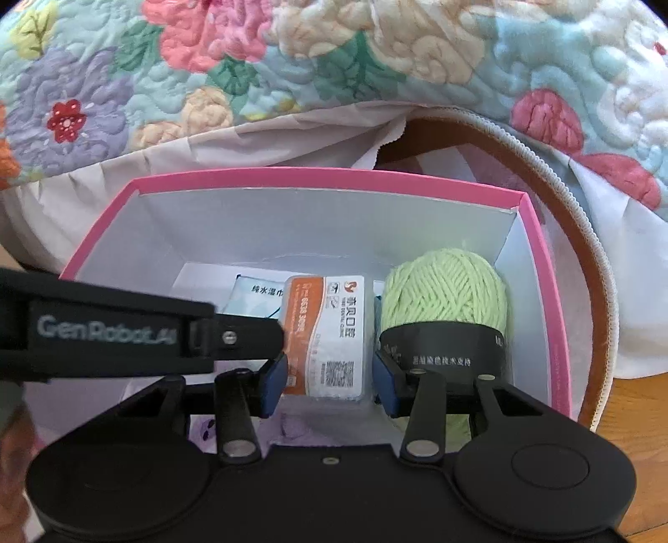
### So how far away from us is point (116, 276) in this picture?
20.0cm.

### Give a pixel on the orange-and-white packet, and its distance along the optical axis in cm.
(324, 334), 17.4cm

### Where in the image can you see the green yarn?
(445, 288)

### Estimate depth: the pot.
No pot visible.

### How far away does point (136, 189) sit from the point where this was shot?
20.5cm.

